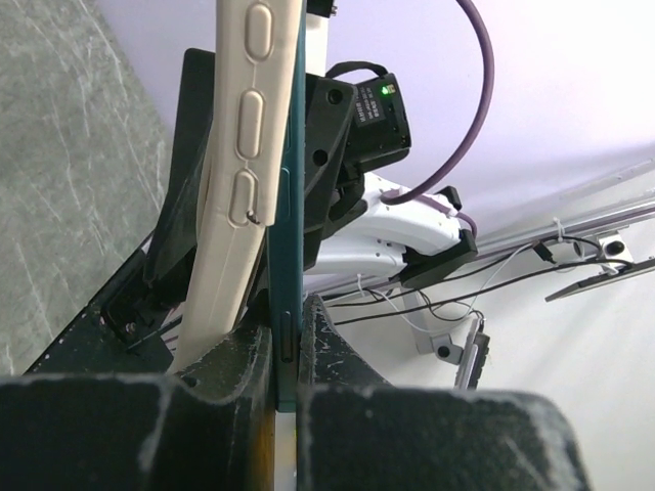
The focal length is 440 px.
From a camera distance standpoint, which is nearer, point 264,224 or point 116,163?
point 264,224

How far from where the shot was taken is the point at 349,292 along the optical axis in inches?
33.40

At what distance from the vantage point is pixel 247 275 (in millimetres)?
103

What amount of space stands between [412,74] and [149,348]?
0.54 m

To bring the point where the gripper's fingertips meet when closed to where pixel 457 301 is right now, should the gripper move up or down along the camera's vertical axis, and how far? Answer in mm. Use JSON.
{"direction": "down", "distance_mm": 89}

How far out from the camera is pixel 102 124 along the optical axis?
551 mm

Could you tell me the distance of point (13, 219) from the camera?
1.269 ft

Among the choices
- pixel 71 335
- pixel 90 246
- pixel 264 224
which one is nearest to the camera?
pixel 264 224

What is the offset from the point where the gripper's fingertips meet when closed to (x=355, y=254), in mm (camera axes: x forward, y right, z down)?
(380, 44, -8)

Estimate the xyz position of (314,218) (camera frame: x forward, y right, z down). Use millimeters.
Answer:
(241, -7, -15)

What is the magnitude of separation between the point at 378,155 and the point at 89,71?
0.44 m

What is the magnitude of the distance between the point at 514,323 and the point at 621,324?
25.4 cm

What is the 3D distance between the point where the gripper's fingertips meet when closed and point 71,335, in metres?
0.35

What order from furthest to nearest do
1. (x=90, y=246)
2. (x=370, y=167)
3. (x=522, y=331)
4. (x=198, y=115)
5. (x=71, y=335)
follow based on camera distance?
(x=522, y=331)
(x=90, y=246)
(x=71, y=335)
(x=370, y=167)
(x=198, y=115)

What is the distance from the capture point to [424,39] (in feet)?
2.14

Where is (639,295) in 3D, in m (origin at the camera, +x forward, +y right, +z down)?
(1.035, 0.720, 0.115)

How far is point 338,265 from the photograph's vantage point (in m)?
0.54

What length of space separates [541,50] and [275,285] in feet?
2.44

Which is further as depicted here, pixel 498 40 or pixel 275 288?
pixel 498 40

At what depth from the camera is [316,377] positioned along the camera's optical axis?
0.255 feet

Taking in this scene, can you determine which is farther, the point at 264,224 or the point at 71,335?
the point at 71,335

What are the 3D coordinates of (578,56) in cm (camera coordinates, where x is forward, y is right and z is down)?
(69.5, 39.0, -29.3)

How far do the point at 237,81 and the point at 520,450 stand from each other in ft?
0.25

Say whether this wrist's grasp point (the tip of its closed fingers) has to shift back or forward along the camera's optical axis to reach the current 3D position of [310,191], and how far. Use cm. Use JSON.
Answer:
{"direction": "forward", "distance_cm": 8.6}

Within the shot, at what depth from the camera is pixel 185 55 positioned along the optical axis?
0.22 metres

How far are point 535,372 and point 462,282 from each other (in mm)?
540

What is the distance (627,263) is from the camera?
2.065 feet
